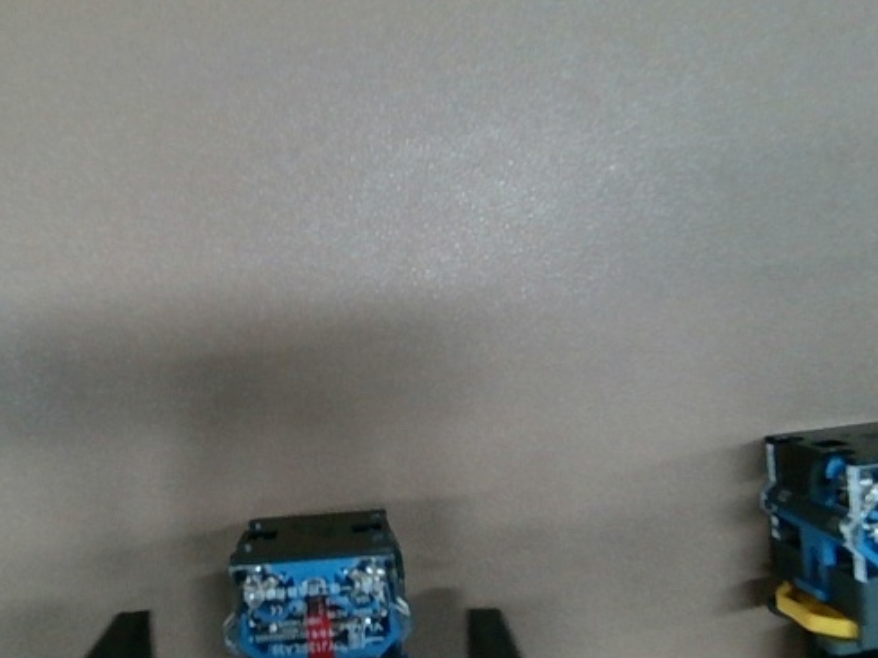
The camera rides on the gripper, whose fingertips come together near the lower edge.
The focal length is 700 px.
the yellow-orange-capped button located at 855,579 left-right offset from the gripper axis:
right by 11.0 centimeters
